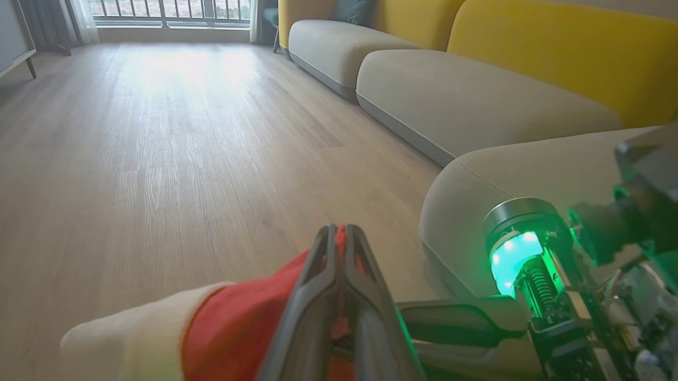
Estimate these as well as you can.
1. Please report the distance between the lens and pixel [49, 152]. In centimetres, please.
124.6 cm
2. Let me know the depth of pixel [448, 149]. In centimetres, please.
124.5 cm
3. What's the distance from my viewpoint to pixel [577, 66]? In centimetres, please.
129.9 cm
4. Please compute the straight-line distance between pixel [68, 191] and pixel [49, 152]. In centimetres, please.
34.9 cm
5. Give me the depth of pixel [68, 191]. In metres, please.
1.049 m
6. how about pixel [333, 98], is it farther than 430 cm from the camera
no
